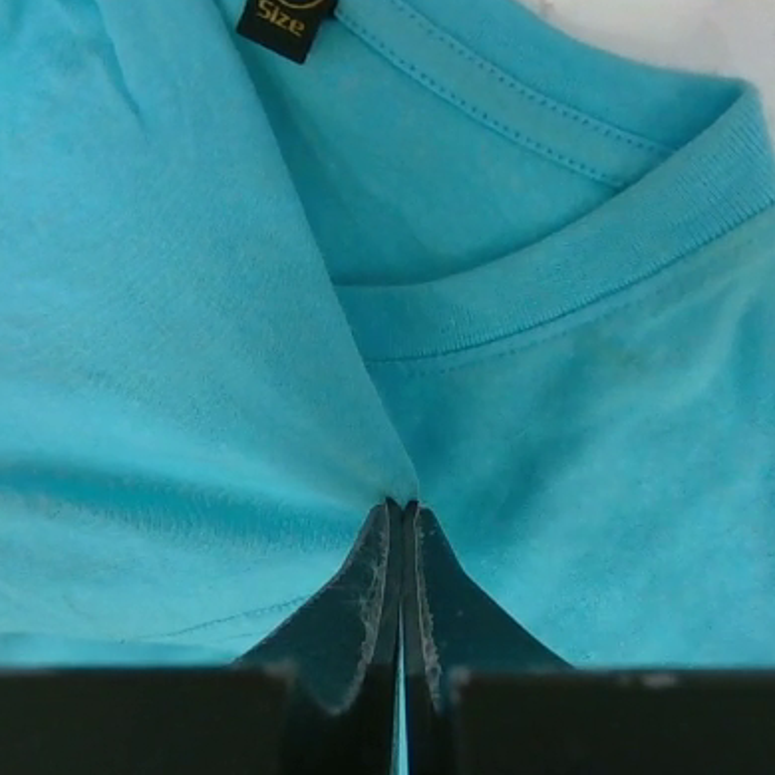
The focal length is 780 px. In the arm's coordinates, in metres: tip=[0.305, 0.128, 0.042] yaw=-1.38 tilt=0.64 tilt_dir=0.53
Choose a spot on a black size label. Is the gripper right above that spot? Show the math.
Black size label: at (287, 6)
Where the gripper would land: (436, 475)
Error right in the picture ~ -0.027 m
Error up in the picture ~ 0.096 m
Picture right, in the arm's axes = (cos(yaw), sin(yaw)) = (cos(-1.38), sin(-1.38)) = (0.190, -0.982)
Picture up, in the arm's axes = (-sin(yaw), cos(yaw)) = (0.982, 0.190)
Move = error right * picture right + error up * picture up = -0.027 * (0.190, -0.982) + 0.096 * (0.982, 0.190) = (0.089, 0.045) m
Target = tip + move = (0.305, 0.128) + (0.089, 0.045) = (0.394, 0.173) m
Distance to move = sqrt(0.089**2 + 0.045**2) = 0.100 m
Lined up (within 0.02 m)? 0.100 >= 0.02, so no
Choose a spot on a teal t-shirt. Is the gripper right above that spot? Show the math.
Teal t-shirt: at (150, 295)
Where the gripper would land: (436, 475)
Error right in the picture ~ -0.060 m
Error up in the picture ~ 0.041 m
Picture right, in the arm's axes = (cos(yaw), sin(yaw)) = (cos(-1.38), sin(-1.38)) = (0.190, -0.982)
Picture up, in the arm's axes = (-sin(yaw), cos(yaw)) = (0.982, 0.190)
Move = error right * picture right + error up * picture up = -0.060 * (0.190, -0.982) + 0.041 * (0.982, 0.190) = (0.029, 0.067) m
Target = tip + move = (0.305, 0.128) + (0.029, 0.067) = (0.334, 0.195) m
Distance to move = sqrt(0.029**2 + 0.067**2) = 0.073 m
Lined up (within 0.02 m)? 0.073 >= 0.02, so no
